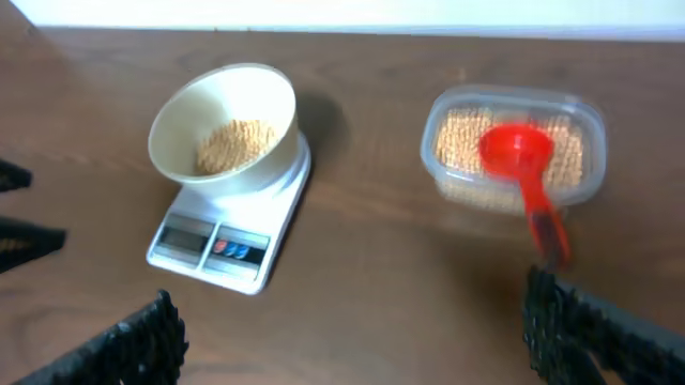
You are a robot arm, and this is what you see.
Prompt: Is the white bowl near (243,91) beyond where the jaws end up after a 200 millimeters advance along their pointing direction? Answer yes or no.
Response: yes

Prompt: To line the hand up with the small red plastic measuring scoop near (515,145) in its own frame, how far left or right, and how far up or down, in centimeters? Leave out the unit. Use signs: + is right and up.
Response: (+17, -3)

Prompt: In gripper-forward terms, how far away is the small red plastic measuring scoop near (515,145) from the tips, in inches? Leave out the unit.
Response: 10

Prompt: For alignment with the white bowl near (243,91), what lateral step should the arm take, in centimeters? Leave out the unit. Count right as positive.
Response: -12

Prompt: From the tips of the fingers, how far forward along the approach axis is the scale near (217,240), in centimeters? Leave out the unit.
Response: 26

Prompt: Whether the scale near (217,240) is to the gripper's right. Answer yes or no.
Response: no

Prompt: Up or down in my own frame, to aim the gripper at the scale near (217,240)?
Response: down

